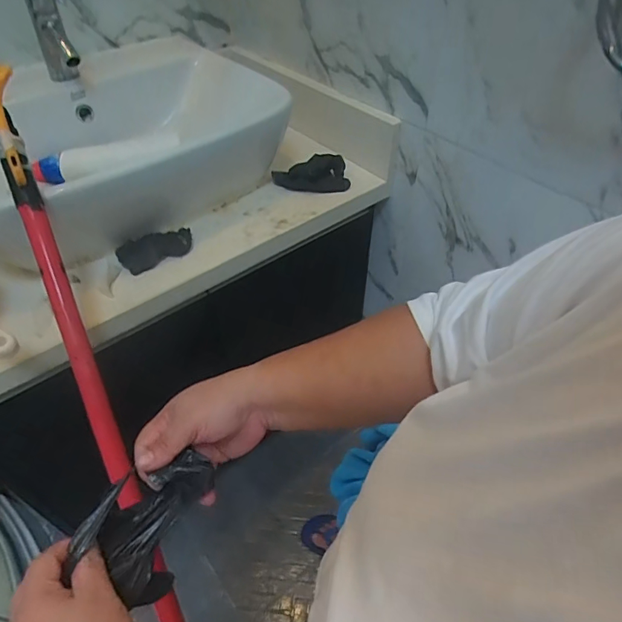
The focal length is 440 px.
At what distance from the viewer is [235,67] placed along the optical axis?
834mm

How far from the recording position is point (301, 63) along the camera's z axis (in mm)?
904

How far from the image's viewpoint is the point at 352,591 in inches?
10.29

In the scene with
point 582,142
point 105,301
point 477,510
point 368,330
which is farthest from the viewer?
point 105,301

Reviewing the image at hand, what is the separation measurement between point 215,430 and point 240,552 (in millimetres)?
1007

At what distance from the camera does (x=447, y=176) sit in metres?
0.742

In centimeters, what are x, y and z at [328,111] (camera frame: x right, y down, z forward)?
(3.4, -39.2, 86.6)

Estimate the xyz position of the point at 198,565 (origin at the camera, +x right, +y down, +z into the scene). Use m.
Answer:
(-0.288, 0.651, 1.139)

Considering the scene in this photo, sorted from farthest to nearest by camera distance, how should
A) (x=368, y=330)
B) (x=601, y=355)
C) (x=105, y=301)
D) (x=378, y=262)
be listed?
(x=378, y=262) → (x=105, y=301) → (x=368, y=330) → (x=601, y=355)

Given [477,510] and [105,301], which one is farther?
[105,301]

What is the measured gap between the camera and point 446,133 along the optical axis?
694 millimetres

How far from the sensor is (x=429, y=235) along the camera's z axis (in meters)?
0.837

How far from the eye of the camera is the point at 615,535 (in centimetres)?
16.1

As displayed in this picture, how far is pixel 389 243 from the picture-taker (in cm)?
93.5

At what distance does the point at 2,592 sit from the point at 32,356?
73.9 centimetres

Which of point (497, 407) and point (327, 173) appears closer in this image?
point (497, 407)

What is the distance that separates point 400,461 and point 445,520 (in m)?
0.053

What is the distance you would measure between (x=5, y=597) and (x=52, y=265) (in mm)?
884

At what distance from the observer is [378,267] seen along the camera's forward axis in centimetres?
101.2

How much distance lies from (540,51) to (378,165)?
1.119 ft

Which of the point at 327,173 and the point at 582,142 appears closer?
the point at 582,142

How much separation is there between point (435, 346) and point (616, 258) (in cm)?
15.2

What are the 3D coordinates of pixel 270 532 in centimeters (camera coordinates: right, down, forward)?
(-10.9, 60.4, 120.9)
